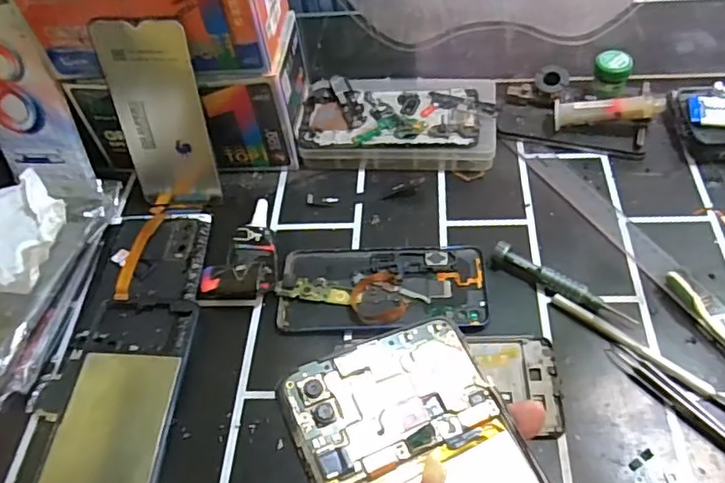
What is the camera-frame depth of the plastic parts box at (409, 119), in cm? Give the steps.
Edges: (298, 125), (497, 127)
Physical size across the line of sight: about 18.2 cm
Size in pixels = sqrt((497 - 298)^2 + (127 - 125)^2) = 199 px
Focal length: about 570 px
Depth = focal length * physical size / size in pixels = 570 * 18.2 / 199 = 52.1 cm
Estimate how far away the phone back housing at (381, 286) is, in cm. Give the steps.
Edges: (274, 292), (485, 288)
Physical size across the line of sight: about 16.0 cm
Size in pixels = sqrt((485 - 274)^2 + (292 - 288)^2) = 211 px
Depth = focal length * physical size / size in pixels = 570 * 16.0 / 211 = 43.2 cm
